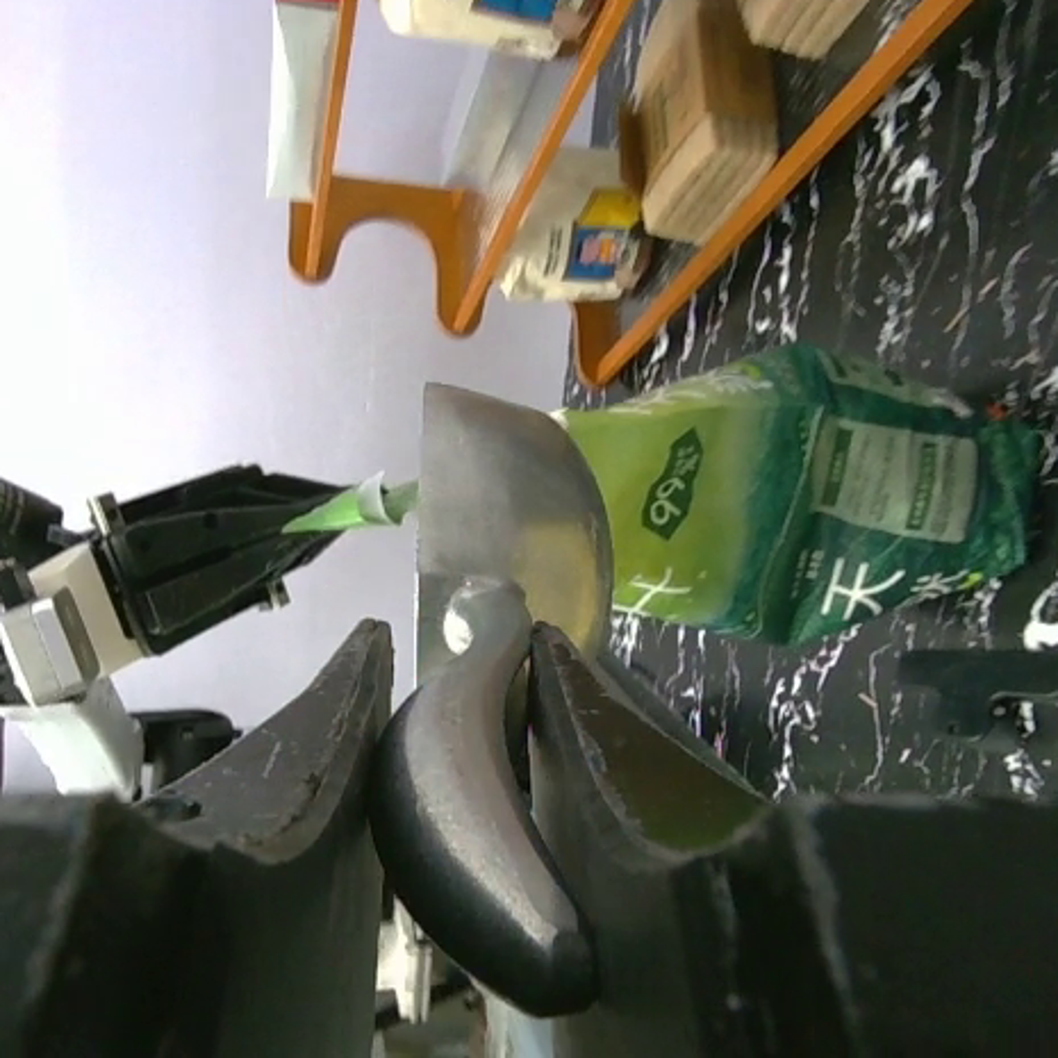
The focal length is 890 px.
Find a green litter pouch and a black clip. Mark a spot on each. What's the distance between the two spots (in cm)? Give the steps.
Green litter pouch: at (799, 490), depth ≈ 36.8 cm
Black clip: at (981, 683), depth ≈ 40.0 cm
Difference across the image ≈ 12.8 cm
Depth difference = 40.0 - 36.8 = 3.2 cm
Total distance = √(difference across the image² + depth difference²) = √(12.8² + 3.2²) = 13.2 cm
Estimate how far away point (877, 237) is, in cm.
49.3
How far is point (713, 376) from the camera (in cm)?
36.6
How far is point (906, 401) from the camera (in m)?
0.379
